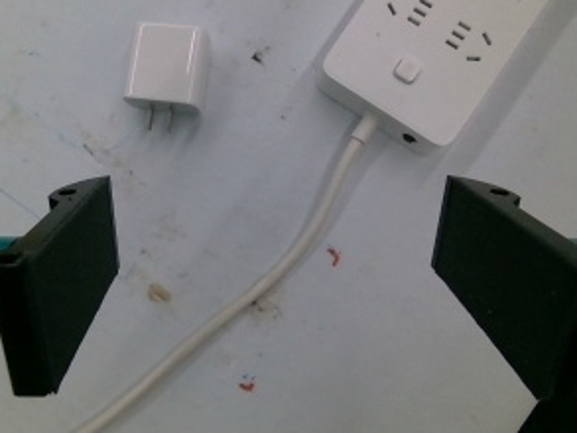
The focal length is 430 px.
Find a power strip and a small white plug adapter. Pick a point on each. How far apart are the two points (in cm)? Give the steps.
Power strip: pixel (448, 12), depth ≈ 24.1 cm
Small white plug adapter: pixel (170, 48), depth ≈ 25.8 cm
Gap across the image ≈ 16.1 cm
Depth gap = 25.8 - 24.1 = 1.7 cm
Total distance = sqrt(gap across the image^2 + depth gap^2) = sqrt(16.1^2 + 1.7^2) = 16.2 cm
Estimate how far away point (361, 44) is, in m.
0.24
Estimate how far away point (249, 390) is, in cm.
25.8
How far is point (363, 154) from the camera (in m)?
0.27
